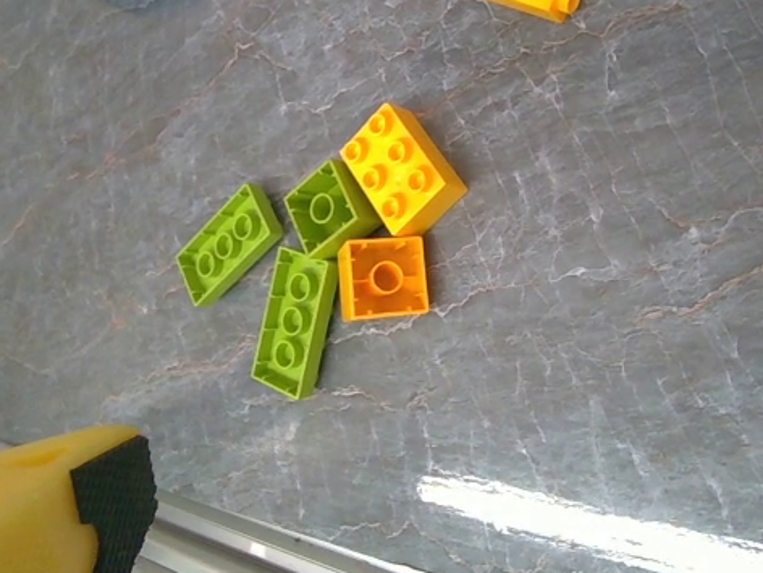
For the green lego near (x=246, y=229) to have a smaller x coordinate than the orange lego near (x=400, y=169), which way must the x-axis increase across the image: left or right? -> Right
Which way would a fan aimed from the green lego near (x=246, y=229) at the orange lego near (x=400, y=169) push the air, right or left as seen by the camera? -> Right
